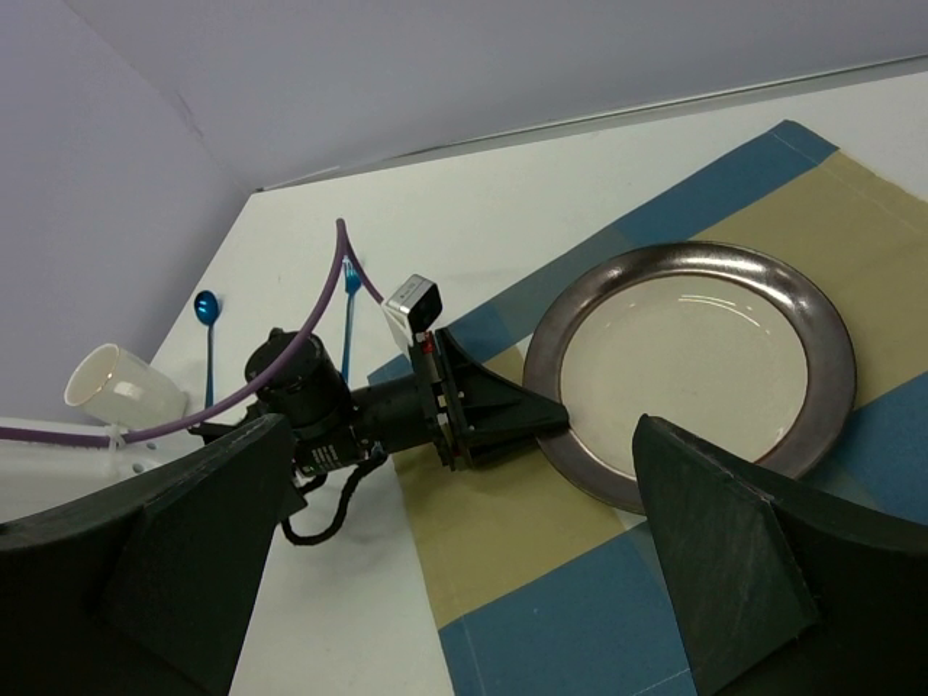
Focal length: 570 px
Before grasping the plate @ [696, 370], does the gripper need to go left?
No
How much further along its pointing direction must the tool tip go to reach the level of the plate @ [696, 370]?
184 mm
